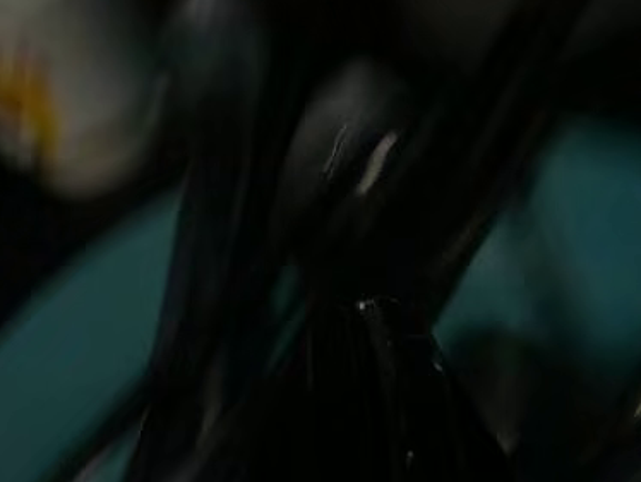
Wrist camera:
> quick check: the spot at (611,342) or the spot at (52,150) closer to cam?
spot at (611,342)
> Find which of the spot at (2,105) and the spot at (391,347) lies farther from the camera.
spot at (2,105)
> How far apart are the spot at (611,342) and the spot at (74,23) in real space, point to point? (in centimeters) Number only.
19.0
